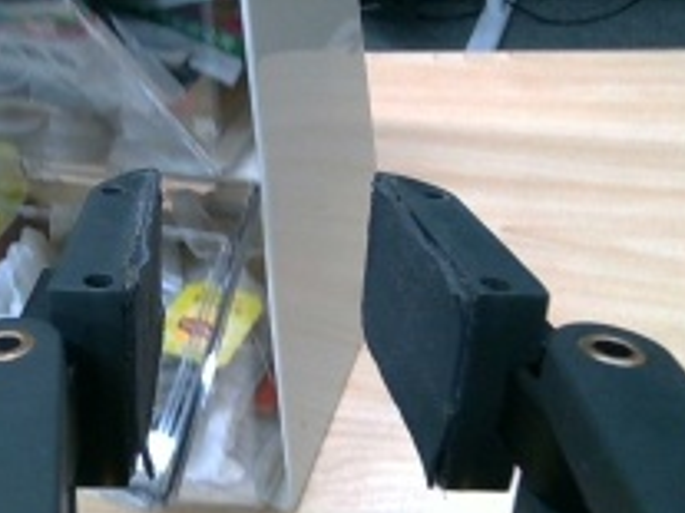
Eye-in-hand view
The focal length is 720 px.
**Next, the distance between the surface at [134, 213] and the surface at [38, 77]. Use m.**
Around 0.105 m

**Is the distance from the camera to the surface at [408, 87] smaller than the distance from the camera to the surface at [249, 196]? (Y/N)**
N

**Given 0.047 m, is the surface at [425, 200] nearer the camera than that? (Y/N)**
N

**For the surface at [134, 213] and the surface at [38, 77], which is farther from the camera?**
The surface at [38, 77]

